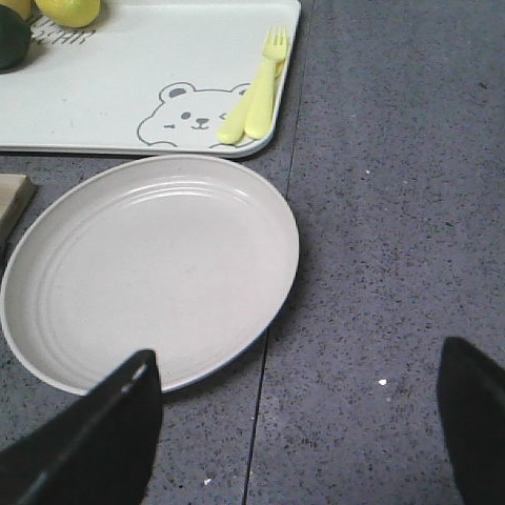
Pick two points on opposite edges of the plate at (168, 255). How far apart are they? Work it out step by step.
Physical size ≈ 19.5 cm
Opposite edges: (3, 279), (296, 268)
Apparent size = √((296 - 3)² + (279 - 268)²) = 293 px
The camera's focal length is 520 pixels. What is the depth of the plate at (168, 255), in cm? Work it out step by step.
Distance = focal length · physical size / apparent size = 520 · 19.5 / 293 = 34.6 cm
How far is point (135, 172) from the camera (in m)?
0.411
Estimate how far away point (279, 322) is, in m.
0.338
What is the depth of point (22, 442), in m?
0.078
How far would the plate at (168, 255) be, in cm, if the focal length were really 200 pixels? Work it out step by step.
Distance = focal length · physical size / apparent size = 200 · 19.5 / 293 = 13.3 cm
